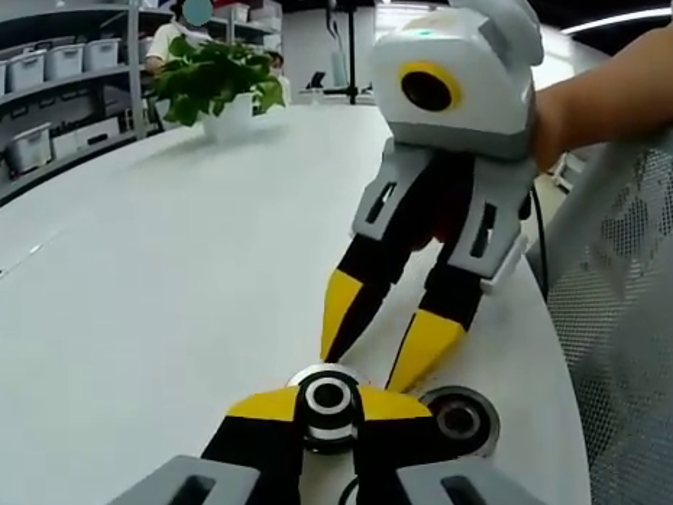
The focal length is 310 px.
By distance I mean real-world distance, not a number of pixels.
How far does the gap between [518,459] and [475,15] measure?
0.667ft

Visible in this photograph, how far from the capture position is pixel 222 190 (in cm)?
40.6

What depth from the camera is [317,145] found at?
63.8cm

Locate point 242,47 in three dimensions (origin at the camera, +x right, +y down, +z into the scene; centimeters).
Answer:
(-25.5, -54.9, 65.7)

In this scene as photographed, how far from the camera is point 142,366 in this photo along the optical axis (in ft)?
0.487

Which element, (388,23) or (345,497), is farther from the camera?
(388,23)

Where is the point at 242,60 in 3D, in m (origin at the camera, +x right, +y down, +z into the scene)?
(-0.239, -0.483, 0.634)

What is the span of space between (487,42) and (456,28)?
0.013 m

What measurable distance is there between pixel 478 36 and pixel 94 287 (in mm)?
318

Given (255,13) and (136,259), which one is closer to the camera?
(136,259)

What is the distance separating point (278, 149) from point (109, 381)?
0.566m

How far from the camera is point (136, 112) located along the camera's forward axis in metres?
1.812

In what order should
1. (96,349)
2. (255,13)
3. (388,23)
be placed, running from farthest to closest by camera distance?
(388,23) → (255,13) → (96,349)

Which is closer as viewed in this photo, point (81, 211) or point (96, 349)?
point (96, 349)

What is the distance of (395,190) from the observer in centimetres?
16.1

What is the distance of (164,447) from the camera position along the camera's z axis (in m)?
0.108

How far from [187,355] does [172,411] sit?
0.040 metres

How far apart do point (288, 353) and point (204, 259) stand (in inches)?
5.23

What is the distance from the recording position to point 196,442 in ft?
0.374

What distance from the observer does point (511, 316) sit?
0.188 meters

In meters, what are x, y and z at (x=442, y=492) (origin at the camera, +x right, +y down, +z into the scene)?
(0.021, 0.049, 0.045)

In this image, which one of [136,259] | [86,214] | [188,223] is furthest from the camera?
[86,214]

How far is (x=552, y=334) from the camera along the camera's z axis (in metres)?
0.168
